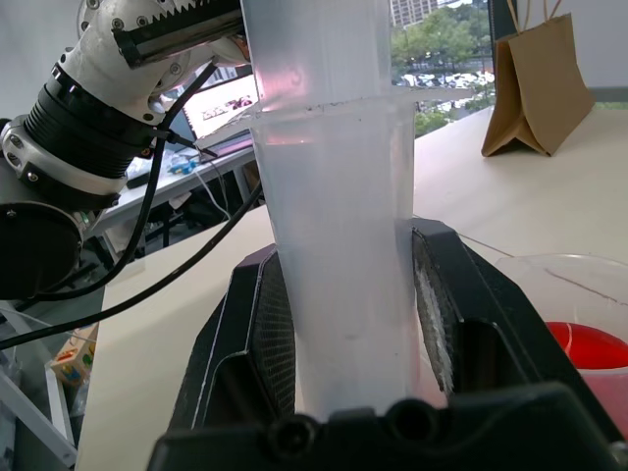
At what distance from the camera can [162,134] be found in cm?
23.0

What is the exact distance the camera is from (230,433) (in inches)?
2.33

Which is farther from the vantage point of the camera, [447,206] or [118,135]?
[447,206]

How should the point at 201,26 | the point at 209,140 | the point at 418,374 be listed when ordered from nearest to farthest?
the point at 209,140, the point at 418,374, the point at 201,26

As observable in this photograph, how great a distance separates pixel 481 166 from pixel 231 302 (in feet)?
1.966

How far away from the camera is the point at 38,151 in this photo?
0.684 ft

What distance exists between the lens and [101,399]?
316 millimetres

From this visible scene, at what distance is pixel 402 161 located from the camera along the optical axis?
83mm

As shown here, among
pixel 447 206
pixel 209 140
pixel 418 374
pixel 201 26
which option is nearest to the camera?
pixel 209 140

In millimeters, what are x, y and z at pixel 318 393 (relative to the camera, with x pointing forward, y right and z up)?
(99, 2, -40)

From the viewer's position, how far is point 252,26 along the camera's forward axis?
0.263ft

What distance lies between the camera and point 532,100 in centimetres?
50.6

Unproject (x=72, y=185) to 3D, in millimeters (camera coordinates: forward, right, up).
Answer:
(220, -136, 29)

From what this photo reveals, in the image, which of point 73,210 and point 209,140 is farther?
point 73,210

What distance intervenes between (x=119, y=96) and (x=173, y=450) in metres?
0.187

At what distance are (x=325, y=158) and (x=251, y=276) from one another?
1.13 inches

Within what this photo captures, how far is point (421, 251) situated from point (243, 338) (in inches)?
1.65

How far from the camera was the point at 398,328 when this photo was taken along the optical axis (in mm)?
94

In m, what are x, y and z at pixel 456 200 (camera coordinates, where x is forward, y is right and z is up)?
(0.502, 0.192, 0.046)

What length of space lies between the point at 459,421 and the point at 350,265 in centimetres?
3.9

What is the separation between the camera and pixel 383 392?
0.321 feet

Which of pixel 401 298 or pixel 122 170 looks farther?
pixel 122 170

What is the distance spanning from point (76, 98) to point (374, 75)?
0.586 feet
